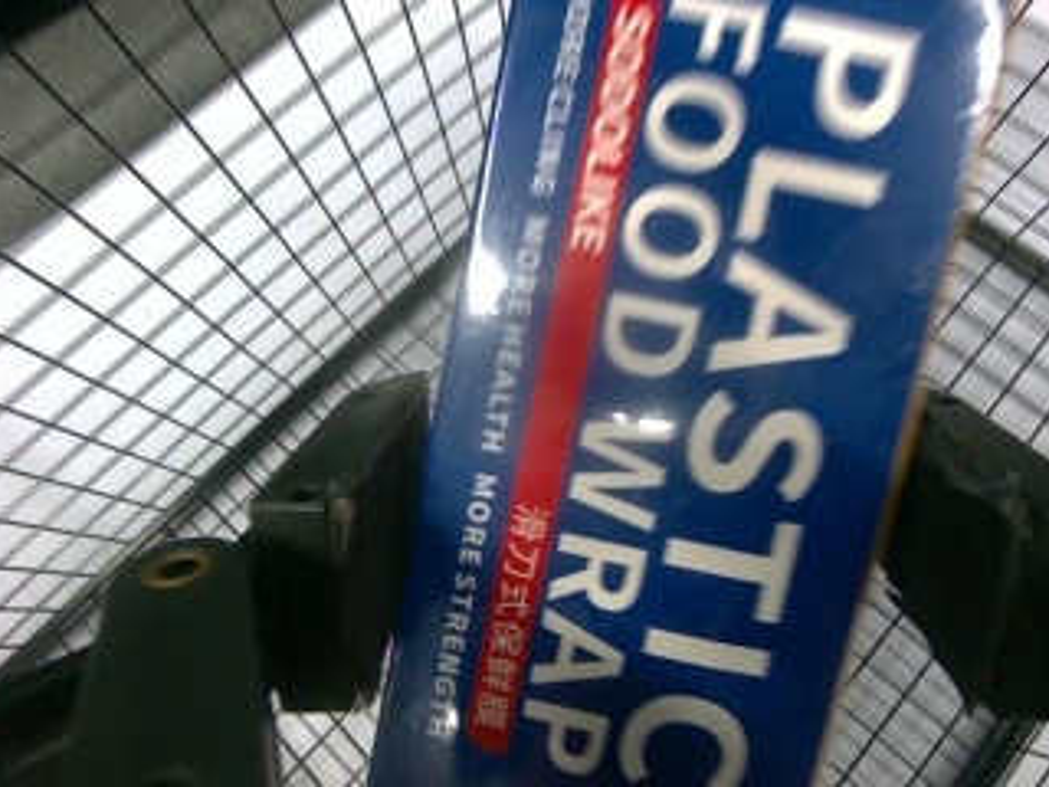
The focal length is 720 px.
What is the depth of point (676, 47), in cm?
7.5
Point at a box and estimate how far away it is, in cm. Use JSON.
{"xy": [729, 145], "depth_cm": 7.5}
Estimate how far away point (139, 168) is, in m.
0.127
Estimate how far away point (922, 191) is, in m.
0.074
